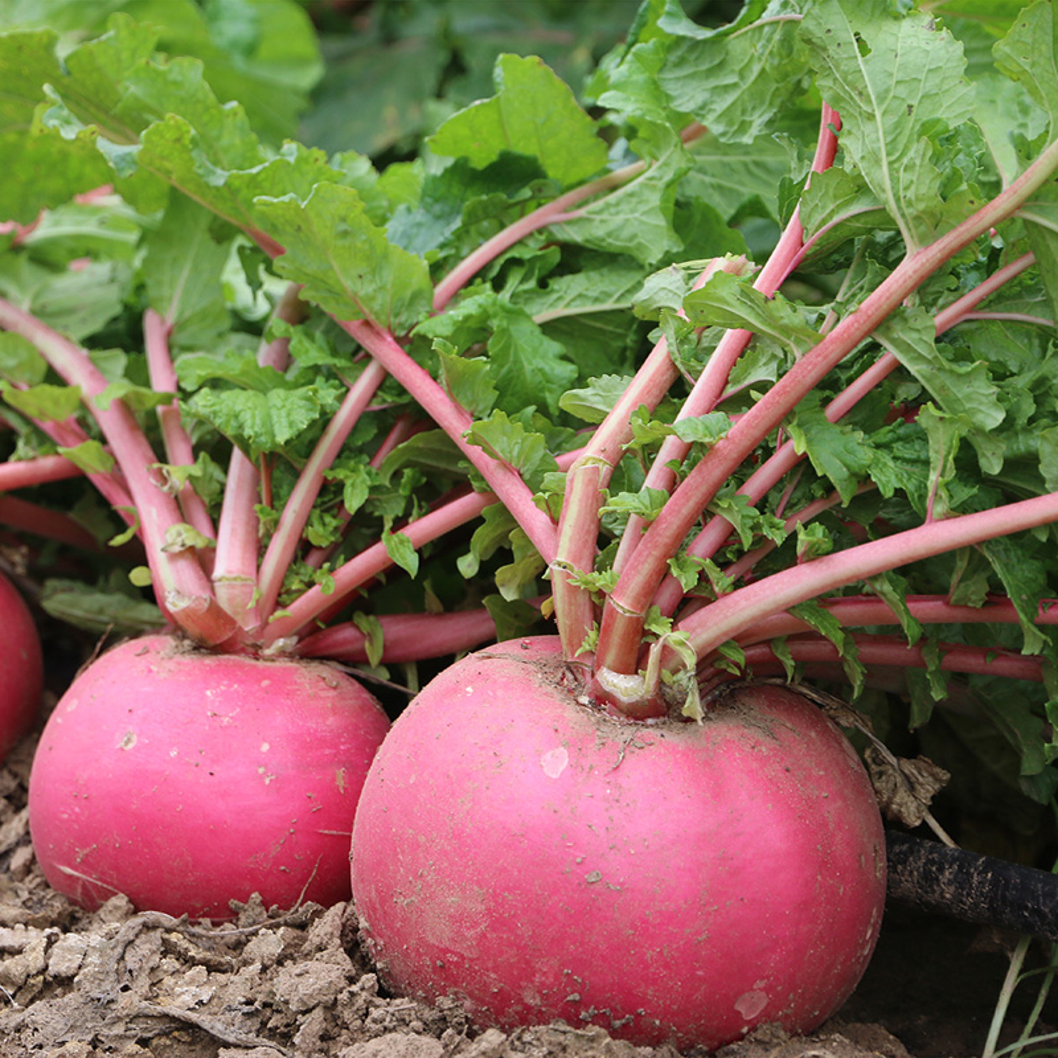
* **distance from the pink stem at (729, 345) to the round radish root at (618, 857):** 13 cm.
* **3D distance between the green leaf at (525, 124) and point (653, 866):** 23 cm.
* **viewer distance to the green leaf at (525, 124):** 48 cm.
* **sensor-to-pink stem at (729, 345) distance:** 39 cm.
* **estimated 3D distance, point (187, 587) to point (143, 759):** 5 cm.
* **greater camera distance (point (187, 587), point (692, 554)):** Point (187, 587).
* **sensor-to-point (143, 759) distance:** 43 cm.
